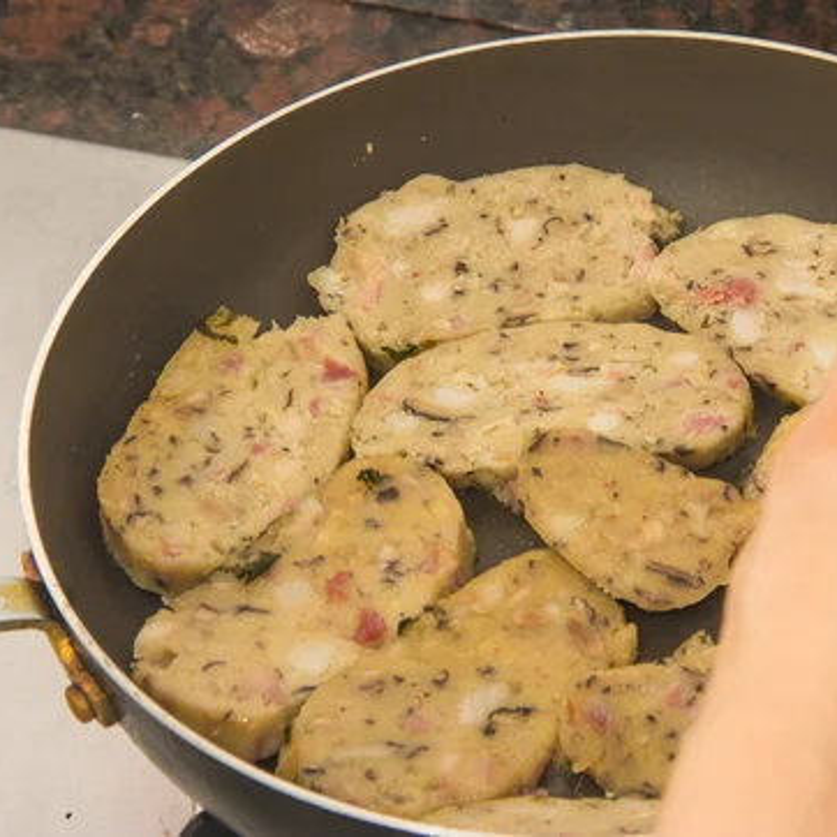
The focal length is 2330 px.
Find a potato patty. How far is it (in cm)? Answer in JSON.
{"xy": [549, 394], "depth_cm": 52.0}
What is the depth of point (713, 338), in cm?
53.1
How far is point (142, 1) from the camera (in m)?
0.603
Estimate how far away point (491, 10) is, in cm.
57.9
